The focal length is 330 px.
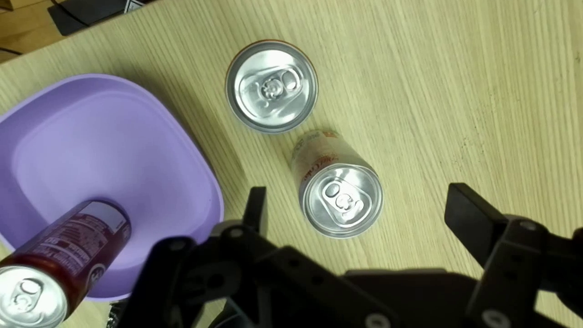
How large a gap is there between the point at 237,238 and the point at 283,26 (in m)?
0.223

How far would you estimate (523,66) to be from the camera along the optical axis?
30.8 cm

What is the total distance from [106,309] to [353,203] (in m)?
0.292

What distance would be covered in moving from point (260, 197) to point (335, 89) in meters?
0.182

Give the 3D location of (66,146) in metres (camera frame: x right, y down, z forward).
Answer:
(-0.202, -0.012, 0.294)

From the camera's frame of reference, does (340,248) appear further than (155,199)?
Yes

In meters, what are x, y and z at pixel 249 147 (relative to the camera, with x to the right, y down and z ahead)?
(-0.042, -0.012, 0.310)

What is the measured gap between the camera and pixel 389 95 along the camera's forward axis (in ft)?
1.005

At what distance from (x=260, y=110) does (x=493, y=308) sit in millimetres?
155

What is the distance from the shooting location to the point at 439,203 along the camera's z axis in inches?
13.37

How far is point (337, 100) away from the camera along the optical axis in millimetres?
304

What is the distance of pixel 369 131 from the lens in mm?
314

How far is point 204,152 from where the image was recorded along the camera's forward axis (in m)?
0.308

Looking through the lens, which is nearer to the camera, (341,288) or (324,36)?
(341,288)

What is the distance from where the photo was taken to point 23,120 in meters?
0.270

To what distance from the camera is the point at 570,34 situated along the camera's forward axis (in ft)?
0.994

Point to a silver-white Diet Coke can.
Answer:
(339,200)
